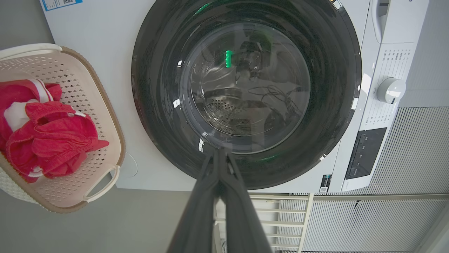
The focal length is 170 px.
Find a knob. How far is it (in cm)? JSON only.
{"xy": [391, 90], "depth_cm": 32.6}
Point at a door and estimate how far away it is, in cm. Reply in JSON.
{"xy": [158, 116], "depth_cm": 38.9}
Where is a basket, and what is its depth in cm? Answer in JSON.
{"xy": [105, 105], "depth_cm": 40.7}
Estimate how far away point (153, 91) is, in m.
0.369
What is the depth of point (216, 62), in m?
0.379
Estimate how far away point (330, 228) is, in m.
0.744
